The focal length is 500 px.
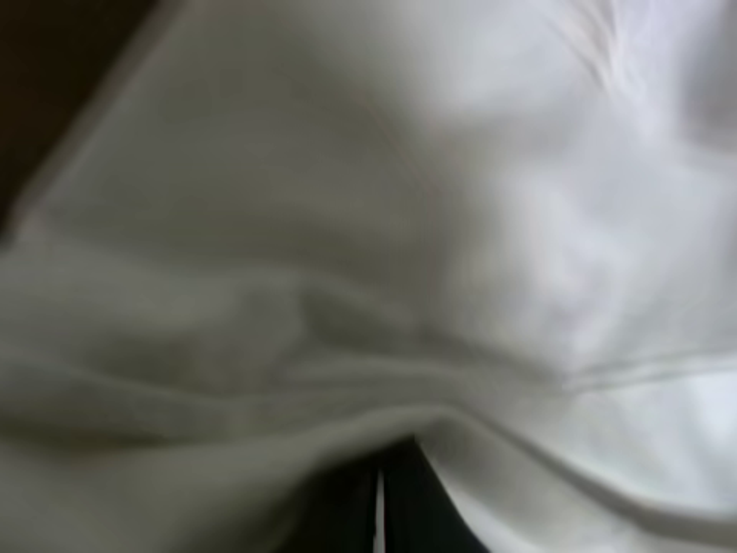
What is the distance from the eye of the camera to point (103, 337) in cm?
12.0

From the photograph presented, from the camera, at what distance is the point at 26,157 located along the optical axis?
112 millimetres

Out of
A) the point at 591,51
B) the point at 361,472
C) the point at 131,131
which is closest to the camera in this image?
the point at 361,472

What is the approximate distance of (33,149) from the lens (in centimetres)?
11.2

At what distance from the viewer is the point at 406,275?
0.14 meters

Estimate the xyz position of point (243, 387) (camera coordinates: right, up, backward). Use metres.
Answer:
(-0.032, -0.029, -0.128)

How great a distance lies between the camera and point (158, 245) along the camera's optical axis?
0.405 feet

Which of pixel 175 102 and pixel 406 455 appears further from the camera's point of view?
pixel 175 102

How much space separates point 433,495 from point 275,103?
9.7 centimetres

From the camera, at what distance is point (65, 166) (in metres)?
0.12

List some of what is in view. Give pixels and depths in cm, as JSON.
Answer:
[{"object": "white fabric", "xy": [410, 200], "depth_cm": 13.5}]

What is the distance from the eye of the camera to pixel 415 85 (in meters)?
0.13

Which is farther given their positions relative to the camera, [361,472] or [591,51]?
[591,51]

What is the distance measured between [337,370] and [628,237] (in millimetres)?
98

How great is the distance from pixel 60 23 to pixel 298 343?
91mm

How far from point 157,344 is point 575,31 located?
0.463ft

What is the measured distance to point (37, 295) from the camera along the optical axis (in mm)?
115

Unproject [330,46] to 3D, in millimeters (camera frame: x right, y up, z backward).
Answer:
(-9, 56, -120)
